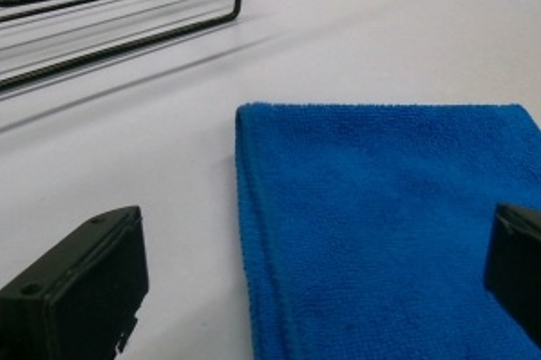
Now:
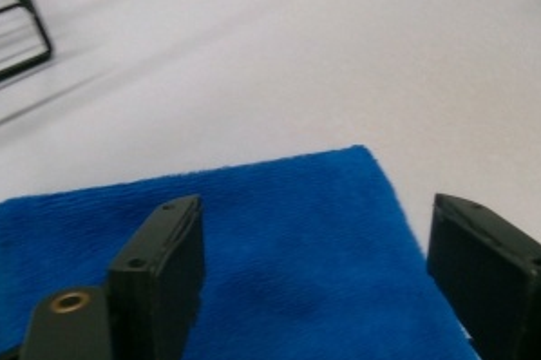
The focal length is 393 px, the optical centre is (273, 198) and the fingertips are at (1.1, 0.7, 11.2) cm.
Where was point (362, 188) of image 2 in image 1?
[523, 135]
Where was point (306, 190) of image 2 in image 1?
[480, 131]
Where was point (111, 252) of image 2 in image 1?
[327, 158]
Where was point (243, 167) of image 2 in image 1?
[429, 106]
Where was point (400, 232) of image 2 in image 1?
out of view
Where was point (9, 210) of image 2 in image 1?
[258, 110]
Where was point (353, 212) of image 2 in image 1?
[519, 152]
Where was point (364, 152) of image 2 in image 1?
[521, 109]
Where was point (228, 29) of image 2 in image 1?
[375, 15]
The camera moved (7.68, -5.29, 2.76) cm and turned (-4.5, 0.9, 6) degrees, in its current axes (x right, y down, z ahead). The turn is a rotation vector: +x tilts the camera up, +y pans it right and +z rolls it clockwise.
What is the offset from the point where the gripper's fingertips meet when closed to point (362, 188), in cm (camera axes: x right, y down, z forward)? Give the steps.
Match in image 1: (523, 135)
Lens distortion: small
With the camera's turn undone = (523, 135) rotated by (4.5, -0.9, -6) degrees = (509, 78)
Parallax in x = 509 - 362 = 147 px
Pixels from centre = 509 - 273 = 236 px
Depth = (focal length * move right - pixels from centre * move ahead) / parallax = (393 * 7.68 - 236 * 2.76) / 147 = (3018.24 - 651.36) / 147 = 2366.88 / 147 = 16.1 cm
Right of the camera = (x - centre x) * depth / focal length = (362 - 273) * 16.1 / 393 = 3.6 cm
Down from the camera = (y - centre y) * depth / focal length = (188 - 198) * 16.1 / 393 = -0.4 cm
From the fingertips = (right, down, depth) - fingertips = (3.6, -0.4, 16.1) - (1.1, 0.7, 11.2) = (2.5, -1.1, 4.9) cm
Is that point where the fingertips would close? no
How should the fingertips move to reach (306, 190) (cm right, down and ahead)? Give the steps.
Match in image 1: (480, 131)
Lens distortion: small
With the camera's turn undone = (480, 131) rotated by (4.5, -0.9, -6) degrees = (466, 78)
Parallax in x = 466 - 306 = 160 px
Pixels from centre = 466 - 273 = 193 px
Depth = (focal length * move right - pixels from centre * move ahead) / parallax = (393 * 7.68 - 193 * 2.76) / 160 = (3018.24 - 532.68) / 160 = 2485.56 / 160 = 15.5 cm
Right of the camera = (x - centre x) * depth / focal length = (306 - 273) * 15.5 / 393 = 1.3 cm
Down from the camera = (y - centre y) * depth / focal length = (190 - 198) * 15.5 / 393 = -0.3 cm
From the fingertips = (right, down, depth) - fingertips = (1.3, -0.3, 15.5) - (1.1, 0.7, 11.2) = (0.2, -1.0, 4.3) cm
Is that point where the fingertips would close? no
